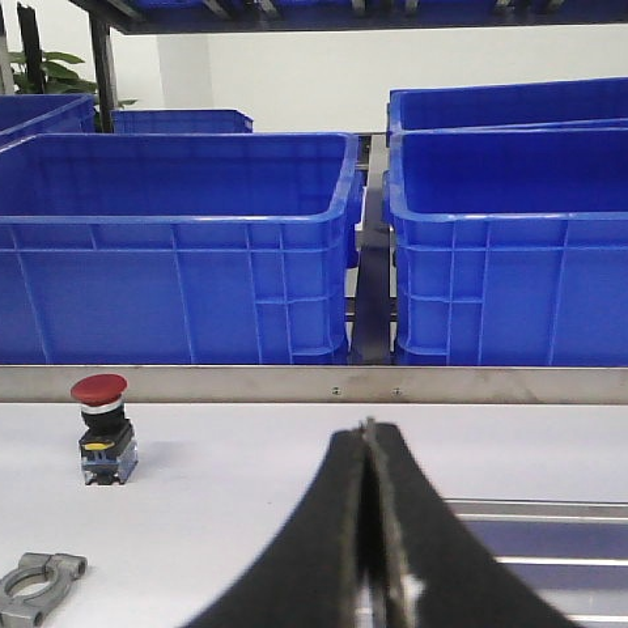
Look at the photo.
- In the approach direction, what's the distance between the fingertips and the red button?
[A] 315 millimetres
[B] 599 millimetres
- [A] 315 millimetres
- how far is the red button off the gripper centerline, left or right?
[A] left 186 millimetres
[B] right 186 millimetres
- [A] left 186 millimetres
